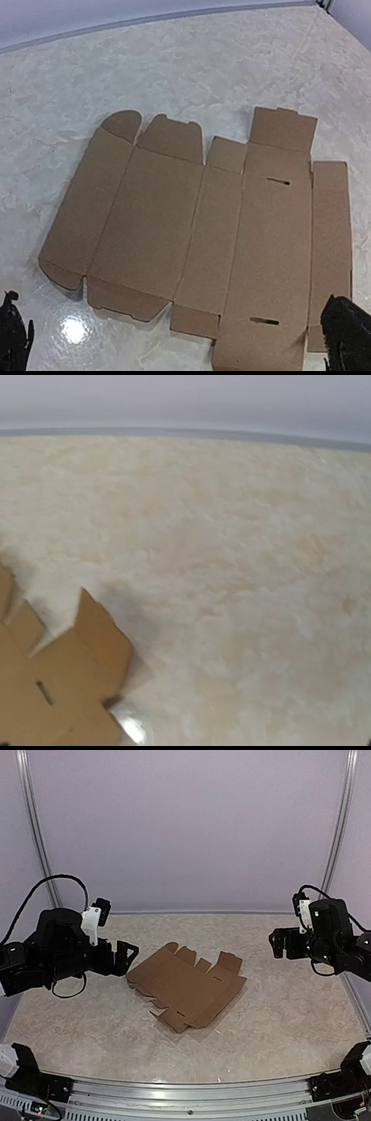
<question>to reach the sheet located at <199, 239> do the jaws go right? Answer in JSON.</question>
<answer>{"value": true}</answer>
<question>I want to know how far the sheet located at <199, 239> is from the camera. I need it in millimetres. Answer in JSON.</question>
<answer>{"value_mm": 375}</answer>
